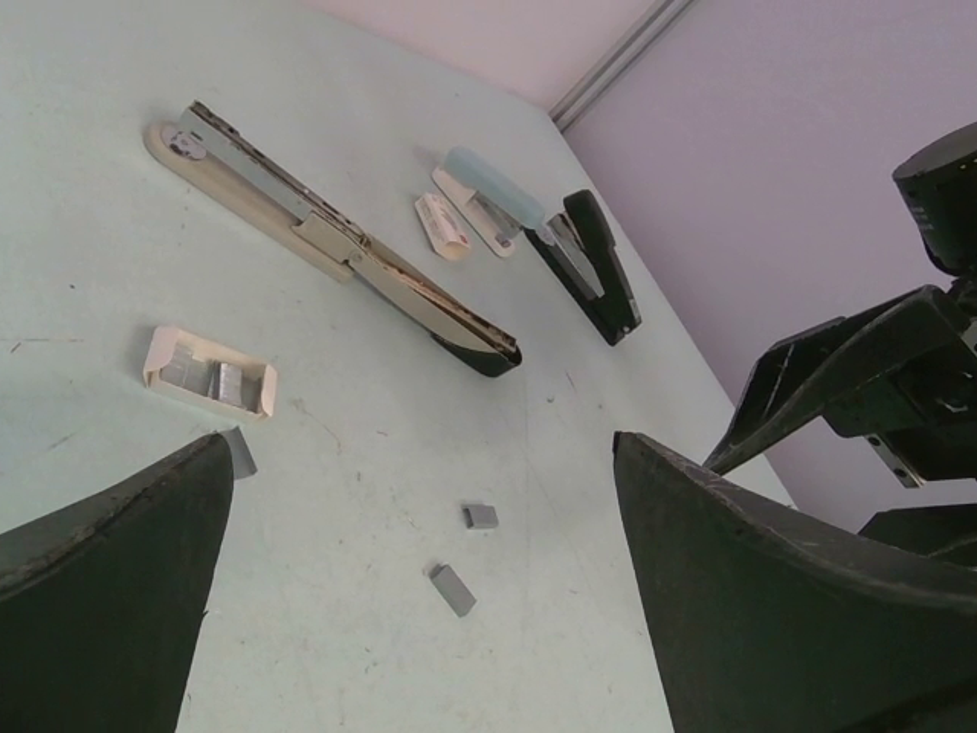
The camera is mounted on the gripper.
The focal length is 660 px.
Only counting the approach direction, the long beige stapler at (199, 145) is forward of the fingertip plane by 279 millimetres.
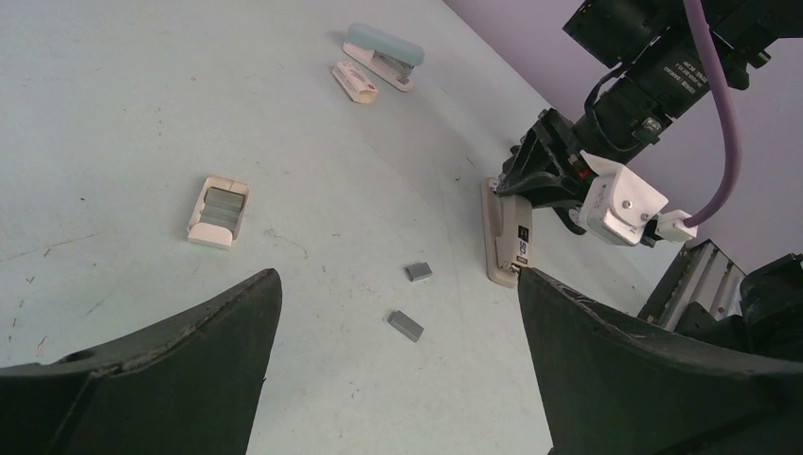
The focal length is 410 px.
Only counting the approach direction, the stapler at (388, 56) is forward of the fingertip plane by 421 millimetres.
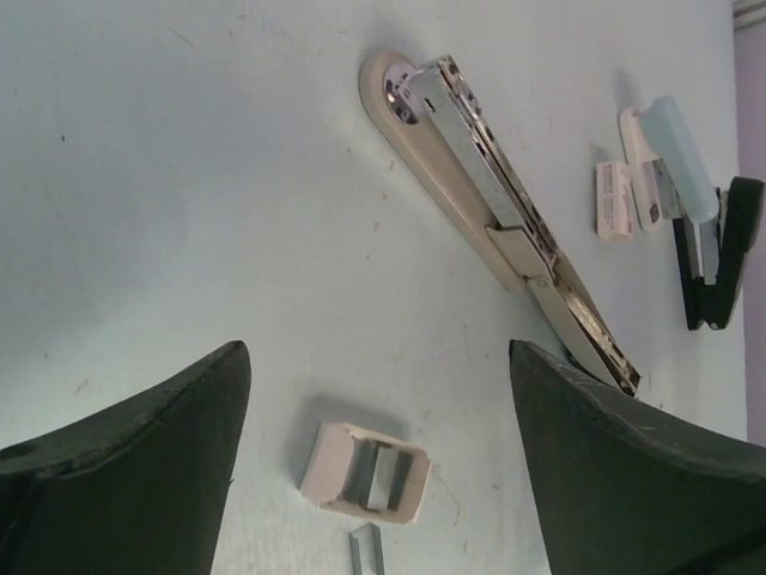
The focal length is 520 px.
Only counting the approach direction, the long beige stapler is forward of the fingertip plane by 131 millimetres.
